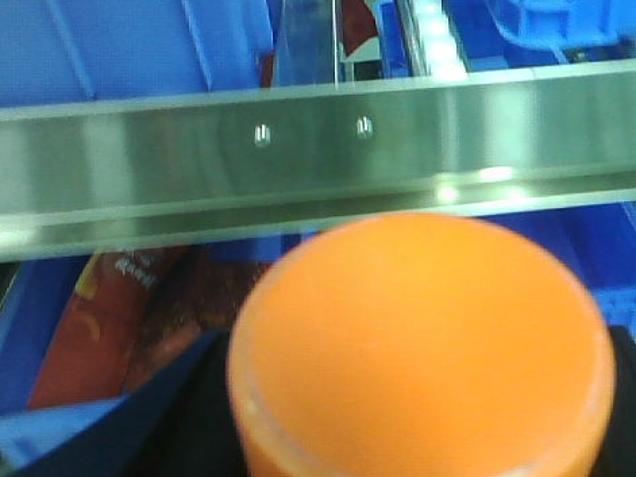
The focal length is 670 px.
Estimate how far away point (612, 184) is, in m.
0.43
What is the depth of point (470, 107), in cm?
36.8
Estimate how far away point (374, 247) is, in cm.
9.2
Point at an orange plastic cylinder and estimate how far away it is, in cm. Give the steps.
Pixel: (421, 369)
Opposite edges: (228, 374), (613, 374)
Size in pixels = 613 - 228 = 385 px
Real size ≈ 4.6 cm
Distance from the camera = focal length * real size / size in pixels = 670 * 4.6 / 385 = 8.0 cm
